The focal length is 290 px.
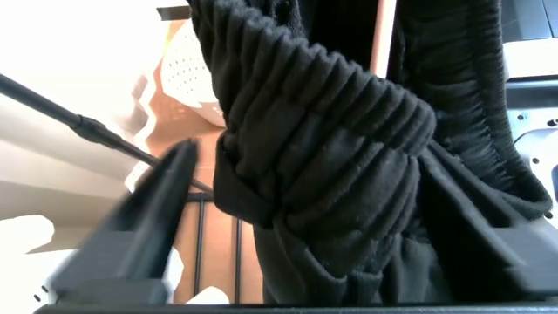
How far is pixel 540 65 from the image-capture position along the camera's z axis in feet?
1.166

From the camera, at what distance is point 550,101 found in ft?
1.196

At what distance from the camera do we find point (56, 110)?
1.204ft
